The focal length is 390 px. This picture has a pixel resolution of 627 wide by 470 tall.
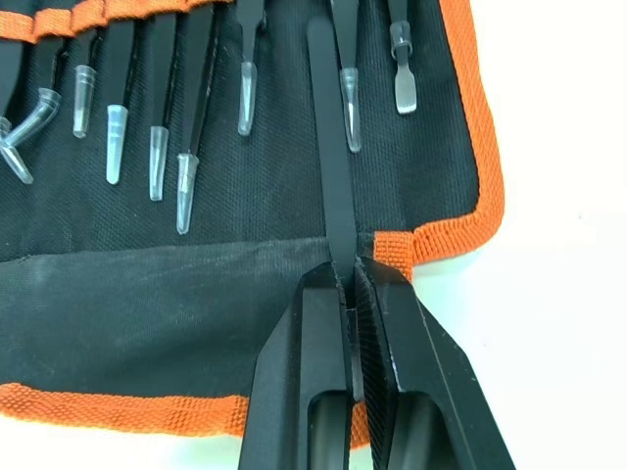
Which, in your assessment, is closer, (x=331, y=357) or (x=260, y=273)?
(x=331, y=357)

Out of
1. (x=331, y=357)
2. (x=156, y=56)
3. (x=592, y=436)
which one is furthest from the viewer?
(x=156, y=56)

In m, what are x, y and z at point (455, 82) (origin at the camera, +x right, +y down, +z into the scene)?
(0.042, -0.045, 0.114)

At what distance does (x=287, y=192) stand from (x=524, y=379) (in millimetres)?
79

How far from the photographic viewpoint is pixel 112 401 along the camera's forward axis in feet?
0.356

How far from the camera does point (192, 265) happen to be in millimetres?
113

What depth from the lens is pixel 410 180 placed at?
109mm

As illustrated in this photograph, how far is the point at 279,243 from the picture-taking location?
0.110m

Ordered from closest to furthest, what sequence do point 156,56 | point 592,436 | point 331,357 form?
point 331,357 < point 592,436 < point 156,56

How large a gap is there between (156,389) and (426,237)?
0.086 m

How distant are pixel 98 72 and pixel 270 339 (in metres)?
0.124

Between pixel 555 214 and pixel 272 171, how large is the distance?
0.079 metres

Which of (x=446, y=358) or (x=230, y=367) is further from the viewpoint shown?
(x=230, y=367)

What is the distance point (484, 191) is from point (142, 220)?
0.102 meters

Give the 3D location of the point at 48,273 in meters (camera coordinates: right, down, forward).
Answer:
(-0.083, 0.012, 0.121)

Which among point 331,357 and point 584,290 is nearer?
point 331,357

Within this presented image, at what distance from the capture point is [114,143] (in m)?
0.128

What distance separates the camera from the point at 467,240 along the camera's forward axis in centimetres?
10.2

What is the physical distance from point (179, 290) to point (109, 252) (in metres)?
0.029

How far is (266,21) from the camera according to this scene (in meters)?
0.129

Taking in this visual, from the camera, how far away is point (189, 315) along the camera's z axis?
0.108 meters

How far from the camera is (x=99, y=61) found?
5.46 inches

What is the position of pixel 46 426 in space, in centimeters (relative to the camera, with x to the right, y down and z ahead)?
(-7.5, 5.4, 10.8)
